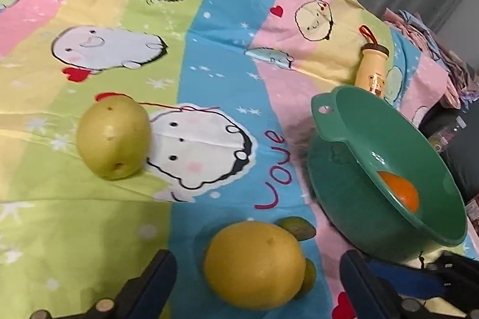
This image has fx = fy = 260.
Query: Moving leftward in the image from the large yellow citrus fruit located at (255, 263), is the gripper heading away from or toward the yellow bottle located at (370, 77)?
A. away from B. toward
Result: A
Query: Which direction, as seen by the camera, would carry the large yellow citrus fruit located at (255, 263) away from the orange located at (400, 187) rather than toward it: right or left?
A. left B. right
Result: A
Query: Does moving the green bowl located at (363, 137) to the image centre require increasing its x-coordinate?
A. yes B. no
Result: B
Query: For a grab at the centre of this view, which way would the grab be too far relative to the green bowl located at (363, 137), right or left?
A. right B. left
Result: B
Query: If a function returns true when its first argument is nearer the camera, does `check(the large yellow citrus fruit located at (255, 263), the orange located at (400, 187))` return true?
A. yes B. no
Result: A
